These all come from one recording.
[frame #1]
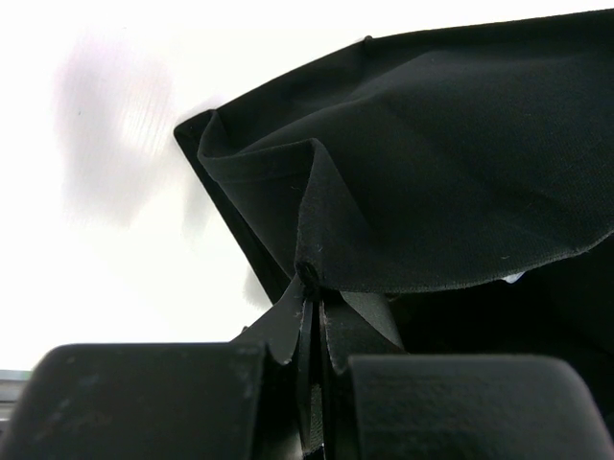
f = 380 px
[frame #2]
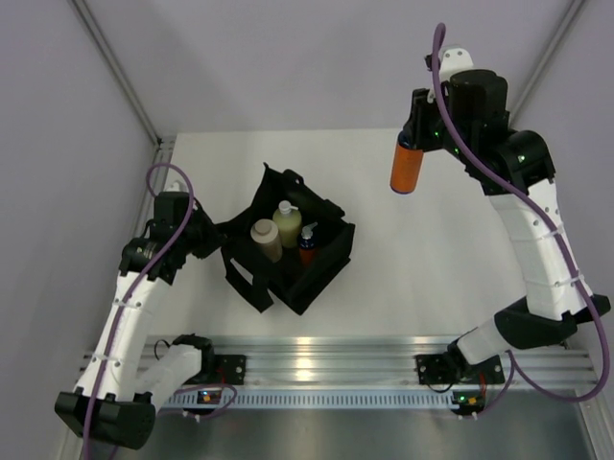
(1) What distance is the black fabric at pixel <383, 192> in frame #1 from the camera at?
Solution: 16.7 centimetres
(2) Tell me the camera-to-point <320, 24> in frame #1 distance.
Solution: 33.5 centimetres
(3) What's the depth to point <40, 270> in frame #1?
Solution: 27.6 centimetres
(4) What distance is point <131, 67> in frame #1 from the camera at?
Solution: 27.3 centimetres
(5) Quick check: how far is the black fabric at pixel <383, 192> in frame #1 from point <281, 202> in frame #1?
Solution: 5.0 centimetres
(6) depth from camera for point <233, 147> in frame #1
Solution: 28.0 centimetres
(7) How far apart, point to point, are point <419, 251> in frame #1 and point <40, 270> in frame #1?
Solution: 27.8 centimetres
